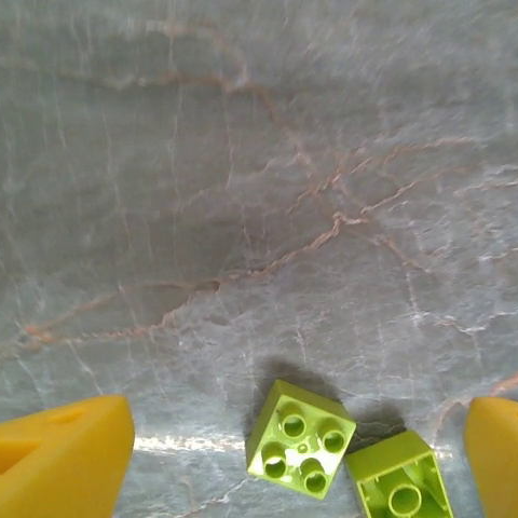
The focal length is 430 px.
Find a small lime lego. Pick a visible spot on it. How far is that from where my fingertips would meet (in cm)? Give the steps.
Where the fingertips would meet: at (297, 417), depth: about 9.4 cm
Small lime lego: at (300, 438), depth: about 15.5 cm
Forward = object depth - fingertip depth = 15.5 - 9.4 = 6.1 cm
Right of the fingertips: about 0.2 cm
Down from the fingertips: about 3.1 cm
Total distance = sqrt(forward^2 + right^2 + down^2) = sqrt(6.1^2 + 0.2^2 + 3.1^2) = 6.8 cm
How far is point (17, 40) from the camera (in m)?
0.154
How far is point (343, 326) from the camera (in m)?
0.176
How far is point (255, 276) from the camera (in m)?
0.170
